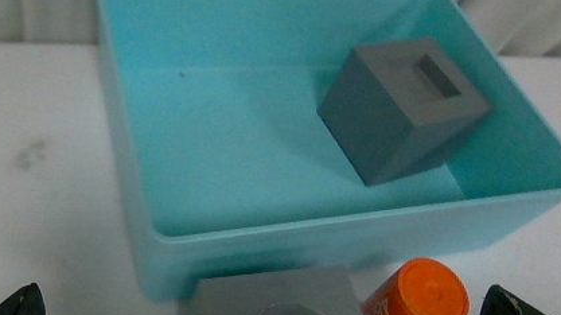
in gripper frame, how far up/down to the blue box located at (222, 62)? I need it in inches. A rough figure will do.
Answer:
down: 4 inches
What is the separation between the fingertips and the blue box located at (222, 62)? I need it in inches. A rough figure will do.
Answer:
approximately 17 inches
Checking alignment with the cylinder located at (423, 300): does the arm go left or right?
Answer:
right
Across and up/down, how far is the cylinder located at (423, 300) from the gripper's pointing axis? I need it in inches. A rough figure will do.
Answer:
right: 5 inches / down: 6 inches
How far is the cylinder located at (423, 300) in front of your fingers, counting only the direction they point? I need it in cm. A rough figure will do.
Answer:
approximately 16 centimetres
